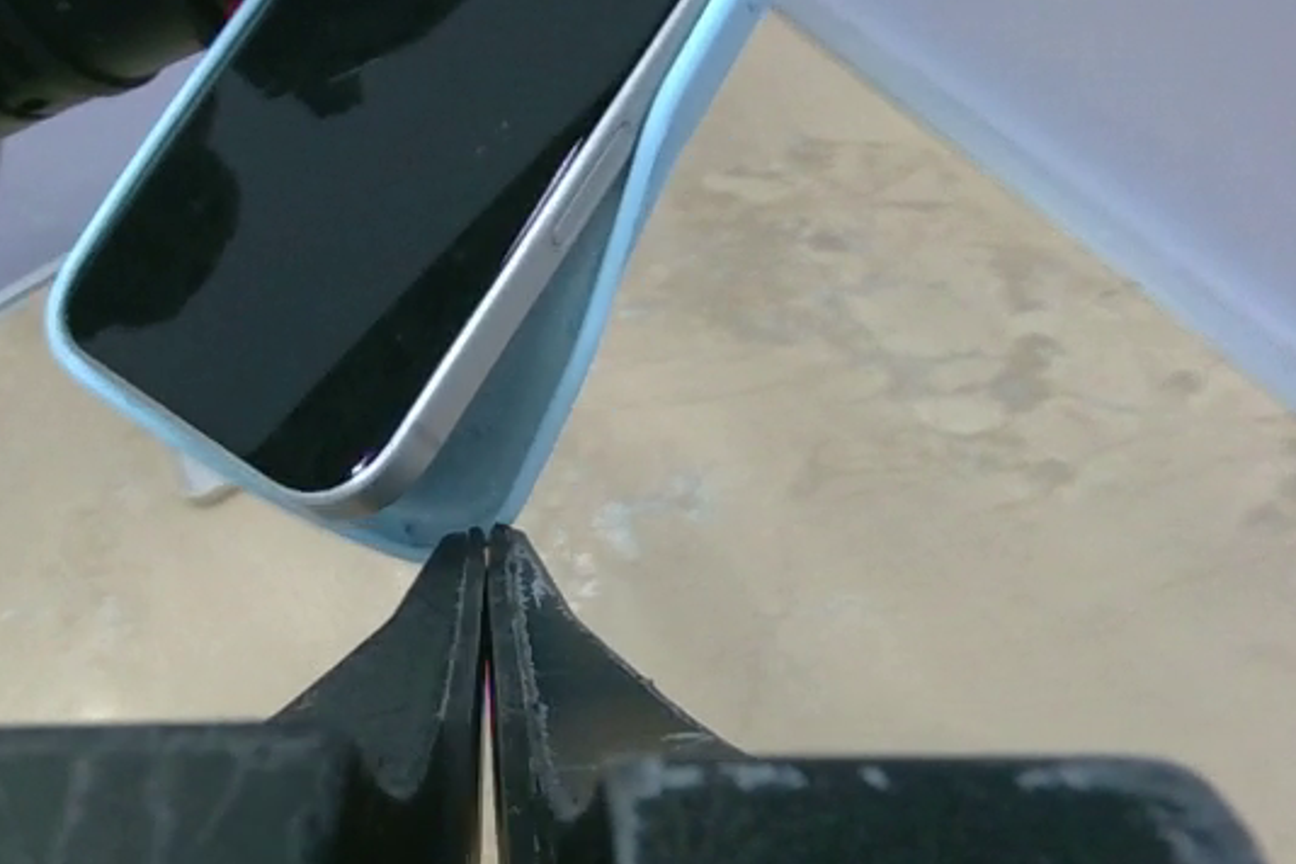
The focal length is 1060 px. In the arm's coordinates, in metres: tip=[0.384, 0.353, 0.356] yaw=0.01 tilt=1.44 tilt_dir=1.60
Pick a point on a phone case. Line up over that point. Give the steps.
Phone case: pixel (472, 491)
Going straight down, the gripper lands at: (482, 608)
Offset right in the image ≈ 0.004 m
Offset up in the image ≈ 0.004 m
Image right, in the arm's axes = (cos(yaw), sin(yaw)) = (cos(0.01), sin(0.01)) = (1.000, 0.010)
Image up, in the arm's axes = (-sin(yaw), cos(yaw)) = (-0.010, 1.000)
Move = offset right × image right + offset up × image up = 0.004 × (1.000, 0.010) + 0.004 × (-0.010, 1.000) = (0.004, 0.004) m
Goal = tip + move = (0.384, 0.353) + (0.004, 0.004) = (0.388, 0.357) m
Distance to move = √(0.004² + 0.004²) = 0.006 m
Already lined up (within 0.02 m)? 0.006 < 0.02, so yes
